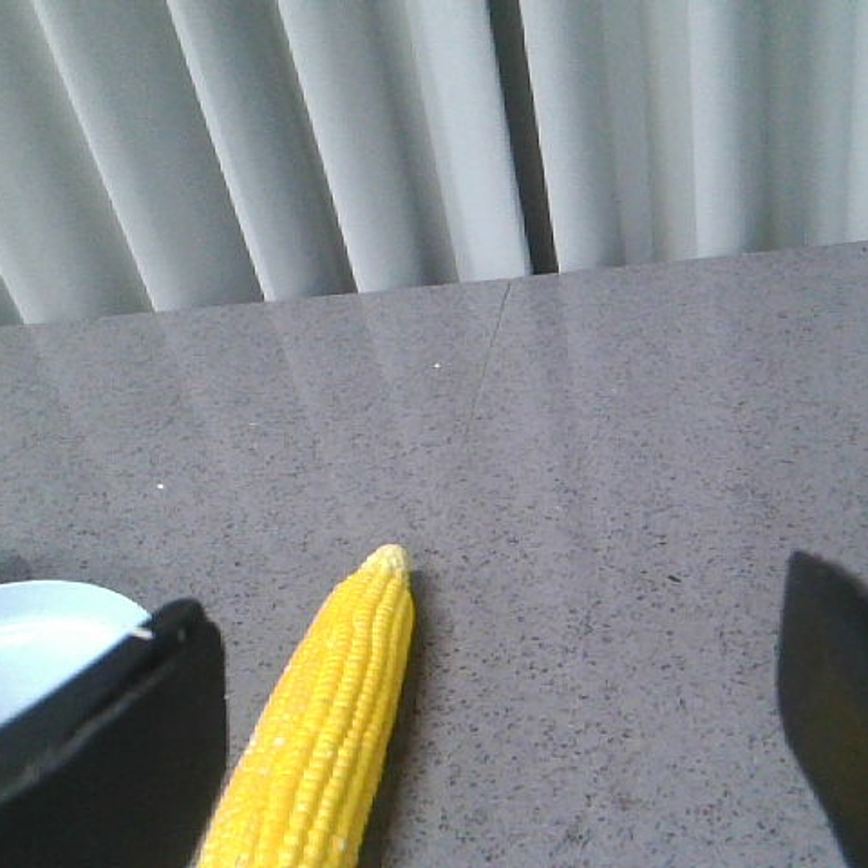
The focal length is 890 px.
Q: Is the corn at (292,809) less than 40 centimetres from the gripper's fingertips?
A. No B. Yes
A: B
